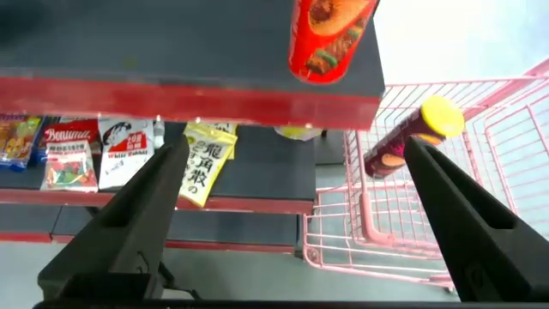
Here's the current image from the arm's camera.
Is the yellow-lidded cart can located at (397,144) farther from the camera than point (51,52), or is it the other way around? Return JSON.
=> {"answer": "yellow-lidded cart can located at (397,144)"}
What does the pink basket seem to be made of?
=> Coated metal wire
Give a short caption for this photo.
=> Gripper near store shelves and a pink shopping cart
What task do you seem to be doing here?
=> Moving groceries between shelf and cart
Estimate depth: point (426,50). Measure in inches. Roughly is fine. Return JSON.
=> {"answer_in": 65}
